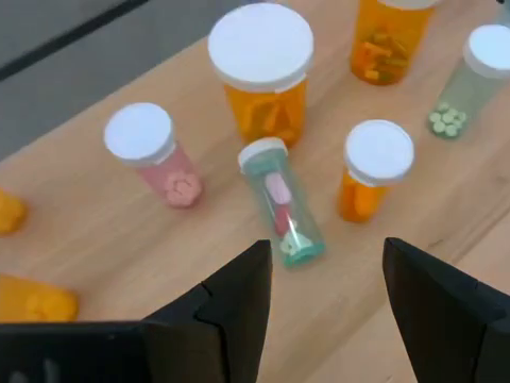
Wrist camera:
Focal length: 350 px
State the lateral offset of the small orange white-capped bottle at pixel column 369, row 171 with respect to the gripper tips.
Right: 0.7 in
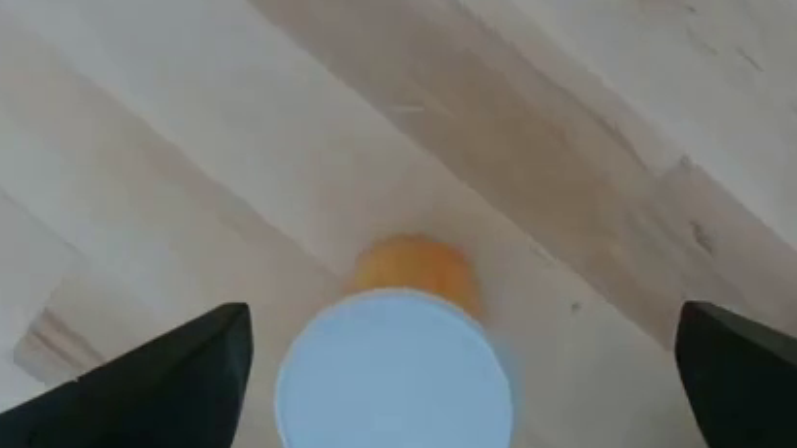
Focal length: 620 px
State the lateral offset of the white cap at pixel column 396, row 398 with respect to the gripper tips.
Left: 0.5 in
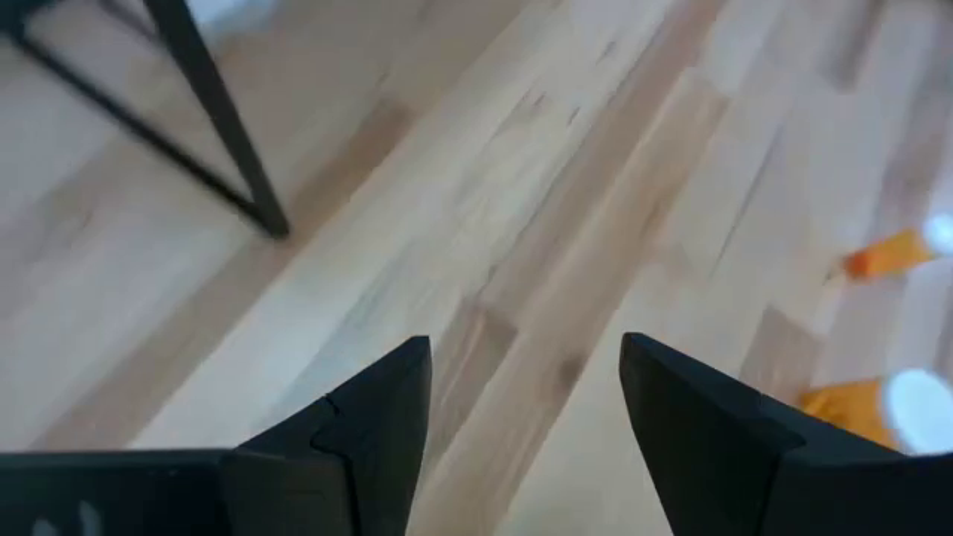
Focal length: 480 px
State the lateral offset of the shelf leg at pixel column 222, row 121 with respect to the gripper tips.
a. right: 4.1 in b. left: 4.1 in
b. left: 4.1 in
